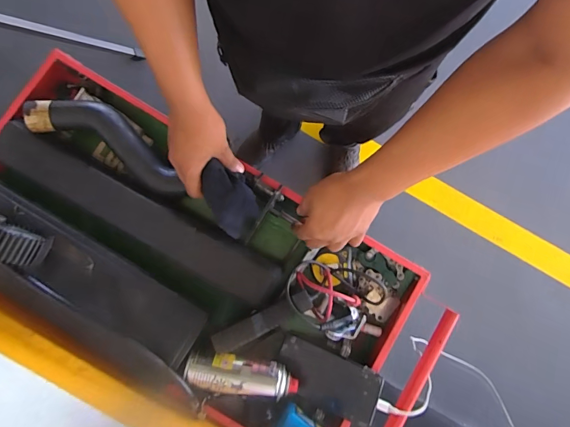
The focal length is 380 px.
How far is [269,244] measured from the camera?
0.67m

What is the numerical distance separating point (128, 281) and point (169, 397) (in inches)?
6.97

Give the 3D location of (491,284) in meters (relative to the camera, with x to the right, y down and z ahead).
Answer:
(0.773, 0.264, 1.372)

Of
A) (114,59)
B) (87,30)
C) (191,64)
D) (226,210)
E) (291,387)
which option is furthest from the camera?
(87,30)

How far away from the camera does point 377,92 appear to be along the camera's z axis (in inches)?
19.03

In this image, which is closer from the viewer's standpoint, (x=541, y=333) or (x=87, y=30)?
(x=541, y=333)

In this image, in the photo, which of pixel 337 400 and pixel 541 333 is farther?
pixel 541 333

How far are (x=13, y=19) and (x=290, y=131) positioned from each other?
0.78m

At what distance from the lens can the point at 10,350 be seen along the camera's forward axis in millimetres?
540

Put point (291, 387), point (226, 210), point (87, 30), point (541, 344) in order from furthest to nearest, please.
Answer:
1. point (87, 30)
2. point (541, 344)
3. point (291, 387)
4. point (226, 210)

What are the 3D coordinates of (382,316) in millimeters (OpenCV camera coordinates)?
(166, 170, 641)

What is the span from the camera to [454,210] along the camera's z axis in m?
1.47

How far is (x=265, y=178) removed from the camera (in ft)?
1.96

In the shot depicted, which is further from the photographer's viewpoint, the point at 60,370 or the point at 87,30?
the point at 87,30

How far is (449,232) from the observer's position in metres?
1.48

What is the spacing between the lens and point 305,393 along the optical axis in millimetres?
617

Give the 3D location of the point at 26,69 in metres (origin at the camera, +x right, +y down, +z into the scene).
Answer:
(-0.869, -0.495, 1.332)

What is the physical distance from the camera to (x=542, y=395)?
129.0 centimetres

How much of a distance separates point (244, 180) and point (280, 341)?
269 mm

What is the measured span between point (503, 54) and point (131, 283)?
0.55 meters

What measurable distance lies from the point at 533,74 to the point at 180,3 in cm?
35.1

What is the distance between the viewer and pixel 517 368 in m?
1.30

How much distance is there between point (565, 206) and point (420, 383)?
4.440ft
